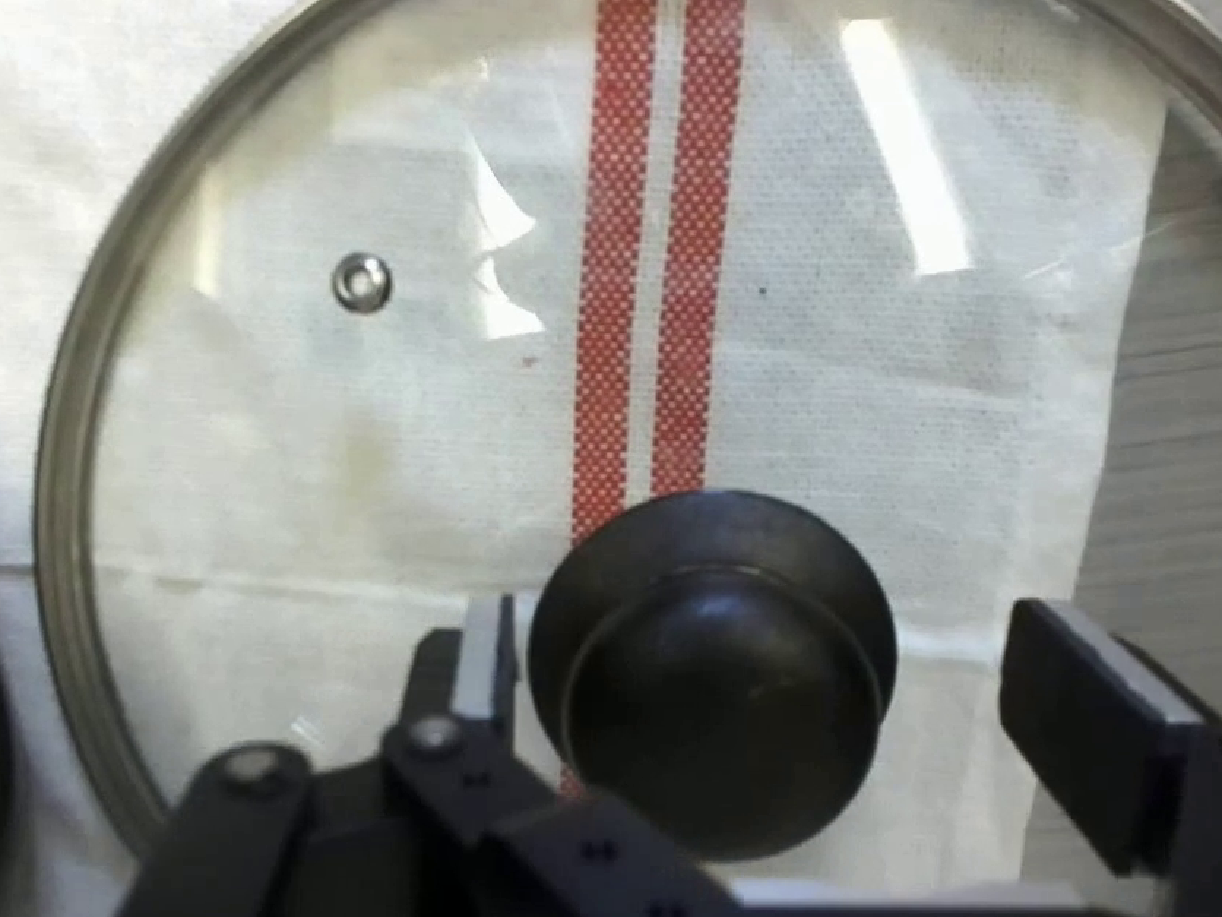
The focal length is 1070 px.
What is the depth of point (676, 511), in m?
0.183
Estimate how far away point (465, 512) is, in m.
0.204
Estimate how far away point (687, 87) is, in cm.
18.0
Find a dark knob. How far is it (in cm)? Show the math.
Position in the image: (709, 660)
Opposite edges: (563, 562), (871, 758)
Apparent size = sqrt((871 - 563)^2 + (758 - 562)^2) = 365 px
Actual size: about 5.9 cm
Distance = focal length * actual size / apparent size = 1070 * 5.9 / 365 = 17.3 cm
